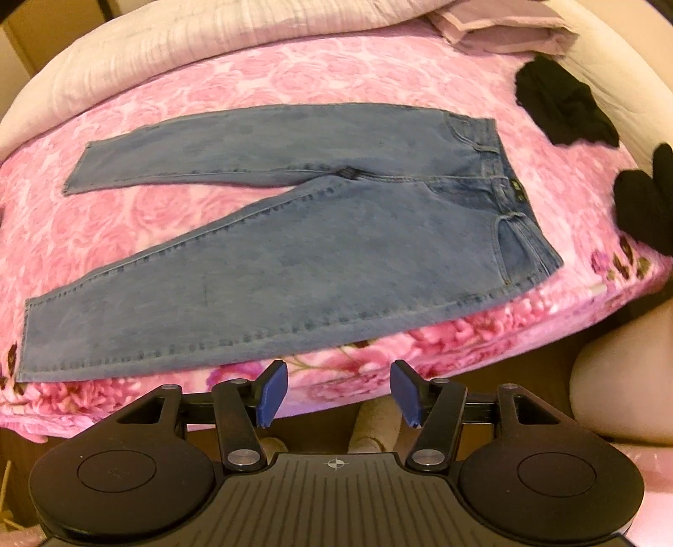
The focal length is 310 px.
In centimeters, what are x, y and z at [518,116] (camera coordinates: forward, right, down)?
(57.5, 43.7, -41.9)

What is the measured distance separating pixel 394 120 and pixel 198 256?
0.423m

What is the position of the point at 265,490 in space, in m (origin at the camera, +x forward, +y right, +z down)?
(0.048, -0.013, 0.037)

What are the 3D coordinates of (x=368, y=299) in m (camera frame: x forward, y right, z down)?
(0.395, 0.040, 0.011)

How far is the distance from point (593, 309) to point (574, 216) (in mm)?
191

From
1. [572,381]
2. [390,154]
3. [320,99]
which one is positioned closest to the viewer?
[390,154]

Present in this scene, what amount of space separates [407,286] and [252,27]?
0.772 m

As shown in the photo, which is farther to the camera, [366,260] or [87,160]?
[87,160]

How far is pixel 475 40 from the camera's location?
62.8 cm

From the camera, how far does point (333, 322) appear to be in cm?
38.5

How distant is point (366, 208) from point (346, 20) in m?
0.642

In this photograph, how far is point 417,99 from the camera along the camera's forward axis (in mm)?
573

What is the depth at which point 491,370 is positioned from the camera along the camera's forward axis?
2.949 feet

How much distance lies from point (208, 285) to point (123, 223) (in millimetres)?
233

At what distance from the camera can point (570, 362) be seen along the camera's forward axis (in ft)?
2.955

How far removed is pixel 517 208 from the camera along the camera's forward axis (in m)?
0.455

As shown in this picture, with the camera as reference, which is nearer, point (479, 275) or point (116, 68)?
point (479, 275)

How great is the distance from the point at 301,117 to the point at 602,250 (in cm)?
64.3

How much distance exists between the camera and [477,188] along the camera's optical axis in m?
0.460

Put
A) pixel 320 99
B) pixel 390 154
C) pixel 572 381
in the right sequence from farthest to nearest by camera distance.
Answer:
pixel 572 381 → pixel 320 99 → pixel 390 154

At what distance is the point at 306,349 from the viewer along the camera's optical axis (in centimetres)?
37.4

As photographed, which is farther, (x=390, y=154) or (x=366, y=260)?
(x=390, y=154)

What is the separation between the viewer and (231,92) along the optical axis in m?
0.575
